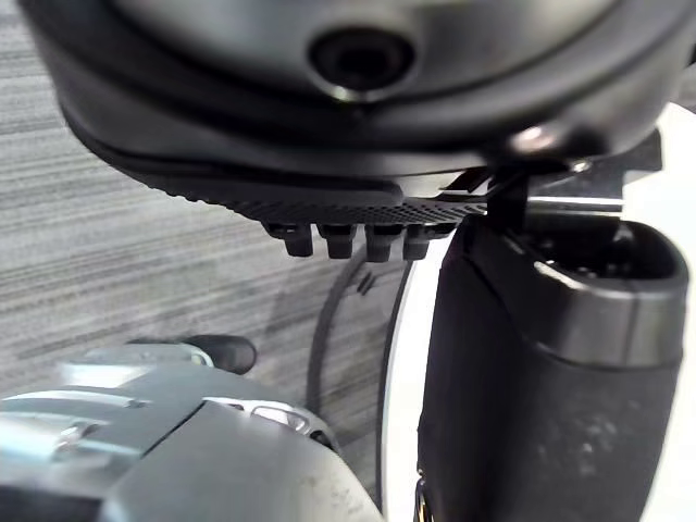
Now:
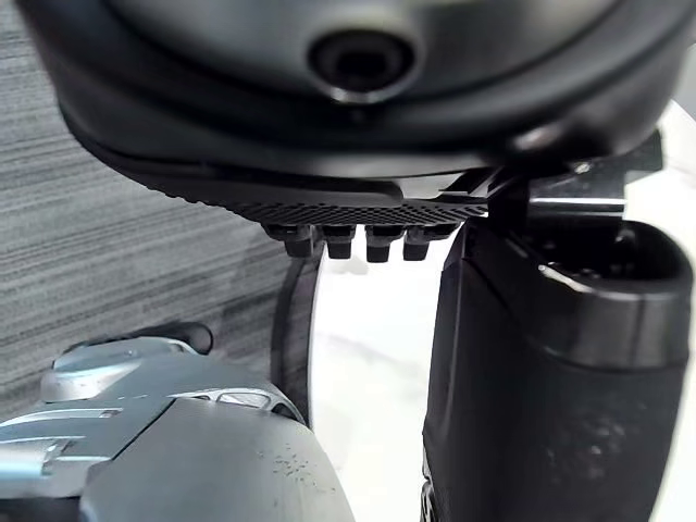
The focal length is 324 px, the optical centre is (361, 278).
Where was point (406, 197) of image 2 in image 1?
on the gripper
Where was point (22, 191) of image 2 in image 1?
[86, 198]
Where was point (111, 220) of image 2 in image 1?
[169, 232]
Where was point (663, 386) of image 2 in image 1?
on the gripper
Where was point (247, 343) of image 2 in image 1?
[287, 361]
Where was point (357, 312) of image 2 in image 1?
hidden
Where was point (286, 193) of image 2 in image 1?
on the gripper
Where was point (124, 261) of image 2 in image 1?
[178, 273]
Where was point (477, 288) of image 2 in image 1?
on the gripper
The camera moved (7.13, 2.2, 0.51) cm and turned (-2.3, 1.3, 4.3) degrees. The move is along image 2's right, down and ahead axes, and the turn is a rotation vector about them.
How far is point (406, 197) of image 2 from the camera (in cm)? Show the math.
Match in image 1: it moves with the camera, so can't triangulate
Estimated depth ≈ 6.8 cm
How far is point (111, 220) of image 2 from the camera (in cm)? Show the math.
Match in image 1: (169, 232)
Lens distortion: small
With the camera's turn undone = (169, 232) rotated by (2.3, -1.3, -4.3) degrees = (154, 233)
Parallax in x = 154 − 111 = 43 px
Pixels from centre = 154 − 361 = -207 px
Depth = (focal length × move right − pixels from centre × move ahead) ÷ parallax = (324 × 7.13 − (-207) × 0.51) ÷ 43 = (2310.12 − (-105.57)) ÷ 43 = 2415.69 ÷ 43 = 56.2 cm
